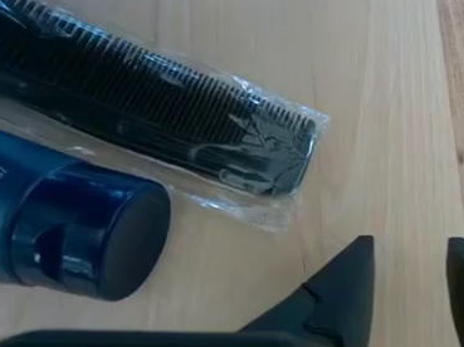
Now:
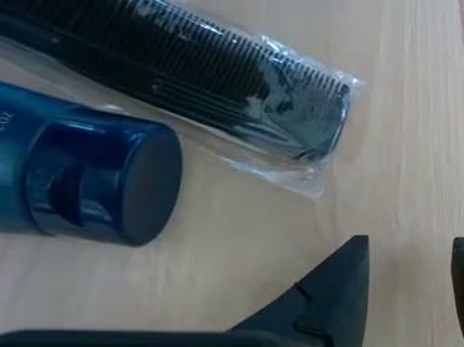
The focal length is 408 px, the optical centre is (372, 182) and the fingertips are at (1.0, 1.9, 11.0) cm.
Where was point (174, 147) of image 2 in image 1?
[163, 203]
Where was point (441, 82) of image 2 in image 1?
[425, 115]
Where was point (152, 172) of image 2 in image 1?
[138, 228]
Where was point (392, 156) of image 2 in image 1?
[377, 188]
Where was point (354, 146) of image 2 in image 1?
[337, 180]
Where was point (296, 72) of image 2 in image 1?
[262, 110]
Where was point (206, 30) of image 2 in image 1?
[179, 73]
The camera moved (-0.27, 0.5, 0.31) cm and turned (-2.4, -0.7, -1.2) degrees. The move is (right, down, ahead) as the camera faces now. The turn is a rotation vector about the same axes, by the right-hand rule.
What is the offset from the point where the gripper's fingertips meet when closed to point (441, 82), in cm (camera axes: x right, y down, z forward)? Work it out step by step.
Same point in image 1: (425, 115)
Lens distortion: small
Corrected for the turn = (425, 115) rotated by (2.4, 0.7, 1.2) degrees = (432, 98)
Parallax in y = 98 - 82 = 16 px
Pixels from centre = 98 - 182 = -84 px
Depth = (focal length · move down - pixels from centre · move ahead) / parallax = (408 · 0.5 - (-84) · 0.31) / 16 = (204 - (-26.04)) / 16 = 230.04 / 16 = 14.4 cm
Right of the camera = (x - centre x) · depth / focal length = (441 - 372) · 14.4 / 408 = 2.4 cm
Down from the camera = (y - centre y) · depth / focal length = (82 - 182) · 14.4 / 408 = -3.5 cm
From the fingertips = (right, down, depth) - fingertips = (2.4, -3.5, 14.4) - (1.0, 1.9, 11.0) = (1.4, -5.4, 3.4) cm
Between the fingers? no
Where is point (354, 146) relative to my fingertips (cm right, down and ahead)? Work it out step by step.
Same point in image 1: (337, 180)
Lens distortion: small
Corrected for the turn = (337, 180) rotated by (2.4, 0.7, 1.2) degrees = (342, 162)
Parallax in y = 162 - 146 = 16 px
Pixels from centre = 162 - 182 = -20 px
Depth = (focal length · move down - pixels from centre · move ahead) / parallax = (408 · 0.5 - (-20) · 0.31) / 16 = (204 - (-6.2)) / 16 = 210.2 / 16 = 13.1 cm
Right of the camera = (x - centre x) · depth / focal length = (354 - 372) · 13.1 / 408 = -0.6 cm
Down from the camera = (y - centre y) · depth / focal length = (146 - 182) · 13.1 / 408 = -1.2 cm
From the fingertips = (right, down, depth) - fingertips = (-0.6, -1.2, 13.1) - (1.0, 1.9, 11.0) = (-1.6, -3.1, 2.1) cm
Between the fingers? no
